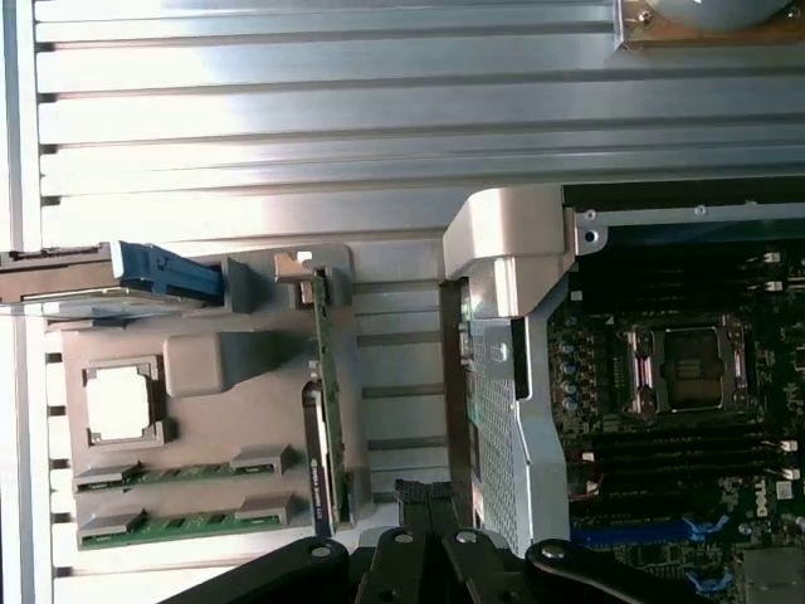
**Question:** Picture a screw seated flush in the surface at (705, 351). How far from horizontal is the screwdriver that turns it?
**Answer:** 88 deg.

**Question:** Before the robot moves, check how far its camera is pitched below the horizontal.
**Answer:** 86 deg.

